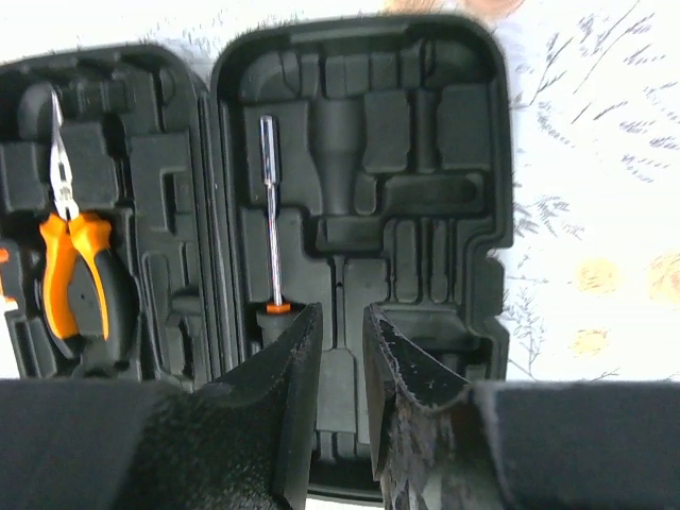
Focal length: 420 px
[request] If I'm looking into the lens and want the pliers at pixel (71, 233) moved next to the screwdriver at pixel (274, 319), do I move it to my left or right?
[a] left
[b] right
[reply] a
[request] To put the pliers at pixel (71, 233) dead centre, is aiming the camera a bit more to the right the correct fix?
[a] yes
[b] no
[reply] b
